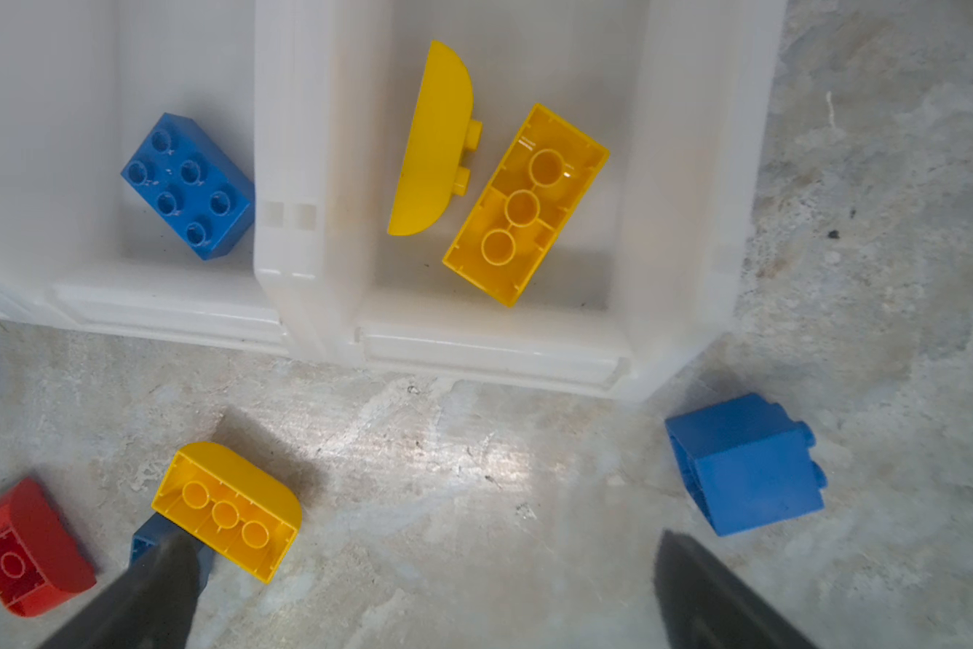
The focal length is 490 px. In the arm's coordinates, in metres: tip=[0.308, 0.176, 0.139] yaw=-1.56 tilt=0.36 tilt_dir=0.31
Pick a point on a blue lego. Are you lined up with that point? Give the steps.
Blue lego: at (752, 475)
Going straight down, the gripper lands at: (472, 367)
Error right in the picture ≈ 0.106 m
Error up in the picture ≈ -0.026 m
Picture right, in the arm's axes = (cos(yaw), sin(yaw)) = (cos(-1.56), sin(-1.56)) = (0.011, -1.000)
Picture up, in the arm's axes = (-sin(yaw), cos(yaw)) = (1.000, 0.011)
Move = error right * picture right + error up * picture up = 0.106 * (0.011, -1.000) + (-0.026) * (1.000, 0.011) = (-0.025, -0.106) m
Goal = tip + move = (0.308, 0.176) + (-0.025, -0.106) = (0.283, 0.070) m
Distance to move = sqrt((-0.025)^2 + (-0.106)^2) = 0.109 m
Lined up (within 0.02 m)? 0.109 >= 0.02, so no
